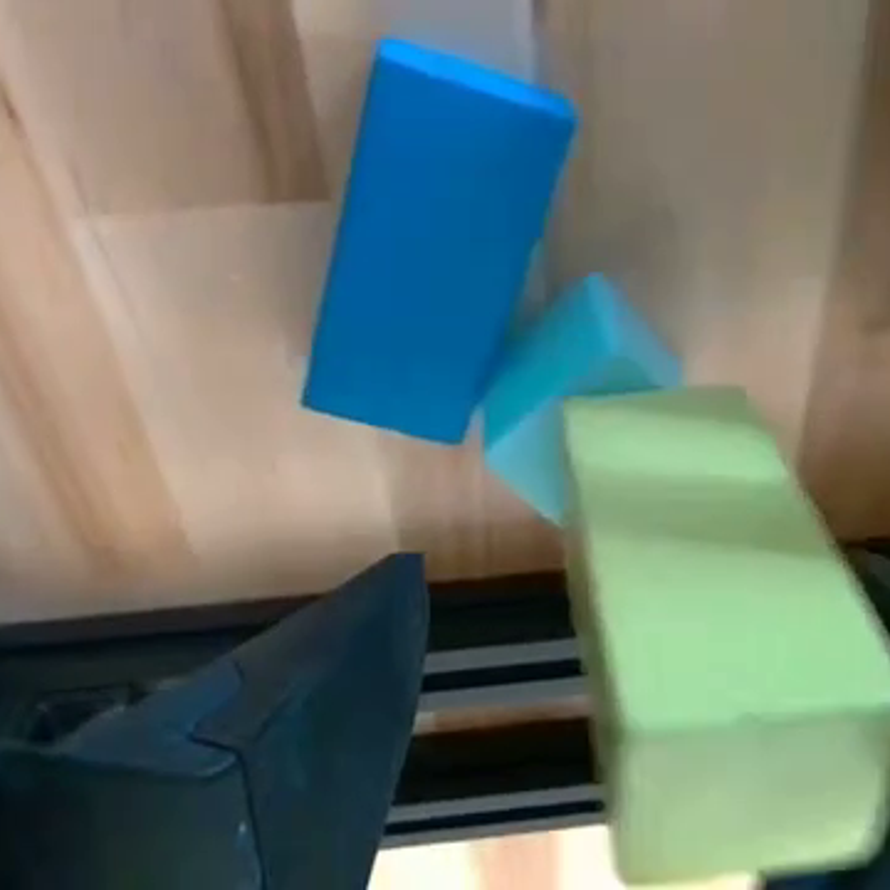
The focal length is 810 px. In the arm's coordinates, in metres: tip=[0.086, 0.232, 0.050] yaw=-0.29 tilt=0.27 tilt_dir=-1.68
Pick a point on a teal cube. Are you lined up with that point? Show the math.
Teal cube: pixel (574, 372)
Going straight down, the gripper lands at: (643, 583)
Offset right in the picture ~ -0.008 m
Offset up in the picture ~ 0.012 m
Picture right, in the arm's axes = (cos(yaw), sin(yaw)) = (cos(-0.29), sin(-0.29)) = (0.958, -0.286)
Picture up, in the arm's axes = (-sin(yaw), cos(yaw)) = (0.286, 0.958)
Move = offset right * picture right + offset up * picture up = -0.008 * (0.958, -0.286) + 0.012 * (0.286, 0.958) = (-0.004, 0.014) m
Goal = tip + move = (0.086, 0.232) + (-0.004, 0.014) = (0.082, 0.246) m
Length of the move = sqrt((-0.004)**2 + 0.014**2) = 0.015 m
Lined up (within 0.02 m)? 0.015 < 0.02, so yes
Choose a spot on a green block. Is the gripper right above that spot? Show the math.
Green block: pixel (733, 629)
Going straight down, the gripper lands at: (643, 583)
Offset right in the picture ~ 0.005 m
Offset up in the picture ~ 0.013 m, after correcting for the viewing angle (in raw pixels, the point is below the landing spot)
Picture right, in the arm's axes = (cos(yaw), sin(yaw)) = (cos(-0.29), sin(-0.29)) = (0.958, -0.286)
Picture up, in the arm's axes = (-sin(yaw), cos(yaw)) = (0.286, 0.958)
Move = offset right * picture right + offset up * picture up = 0.005 * (0.958, -0.286) + 0.013 * (0.286, 0.958) = (0.009, 0.011) m
Goal = tip + move = (0.086, 0.232) + (0.009, 0.011) = (0.095, 0.243) m
Length of the move = sqrt(0.009**2 + 0.011**2) = 0.014 m
Lined up (within 0.02 m)? 0.014 < 0.02, so yes
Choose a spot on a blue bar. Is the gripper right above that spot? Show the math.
Blue bar: pixel (438, 236)
Going straight down, the gripper lands at: (643, 583)
Offset right in the picture ~ -0.029 m
Offset up in the picture ~ 0.030 m
Picture right, in the arm's axes = (cos(yaw), sin(yaw)) = (cos(-0.29), sin(-0.29)) = (0.958, -0.286)
Picture up, in the arm's axes = (-sin(yaw), cos(yaw)) = (0.286, 0.958)
Move = offset right * picture right + offset up * picture up = -0.029 * (0.958, -0.286) + 0.030 * (0.286, 0.958) = (-0.019, 0.037) m
Goal = tip + move = (0.086, 0.232) + (-0.019, 0.037) = (0.067, 0.269) m
Length of the move = sqrt((-0.019)**2 + 0.037**2) = 0.042 m
Lined up (within 0.02 m)? 0.042 >= 0.02, so no
